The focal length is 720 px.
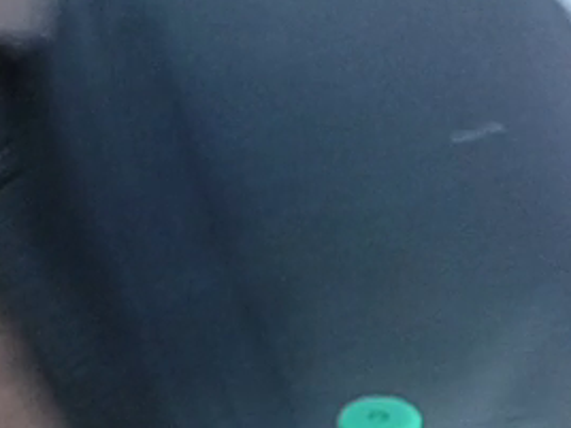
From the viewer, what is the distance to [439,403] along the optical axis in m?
0.21

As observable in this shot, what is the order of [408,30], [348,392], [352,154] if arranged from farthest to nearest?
[408,30] → [352,154] → [348,392]

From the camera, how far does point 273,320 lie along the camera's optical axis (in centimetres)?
21.9

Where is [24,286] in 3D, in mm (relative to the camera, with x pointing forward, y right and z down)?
(271, -104, 27)

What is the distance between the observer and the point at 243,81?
0.793 feet

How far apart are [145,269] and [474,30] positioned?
163mm

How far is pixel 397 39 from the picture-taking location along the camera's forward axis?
0.864 feet

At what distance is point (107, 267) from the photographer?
0.24m

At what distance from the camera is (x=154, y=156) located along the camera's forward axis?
0.23 m

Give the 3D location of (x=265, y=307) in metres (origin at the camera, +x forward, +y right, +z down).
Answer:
(0.220, -0.006, 0.029)

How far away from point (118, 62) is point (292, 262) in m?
0.09

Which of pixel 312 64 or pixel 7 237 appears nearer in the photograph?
pixel 312 64

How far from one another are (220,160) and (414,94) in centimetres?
7.5

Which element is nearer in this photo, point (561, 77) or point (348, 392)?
point (348, 392)

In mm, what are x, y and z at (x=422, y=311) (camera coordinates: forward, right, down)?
(222, 43, 31)

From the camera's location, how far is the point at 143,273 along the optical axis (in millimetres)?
223

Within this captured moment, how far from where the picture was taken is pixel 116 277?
0.23 meters

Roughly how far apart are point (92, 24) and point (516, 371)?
186 mm

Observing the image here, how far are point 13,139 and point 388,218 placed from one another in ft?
0.53

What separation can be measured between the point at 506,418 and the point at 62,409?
16.9 cm

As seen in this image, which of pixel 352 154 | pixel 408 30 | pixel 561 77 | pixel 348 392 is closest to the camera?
pixel 348 392

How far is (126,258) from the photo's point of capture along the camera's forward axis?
0.23m
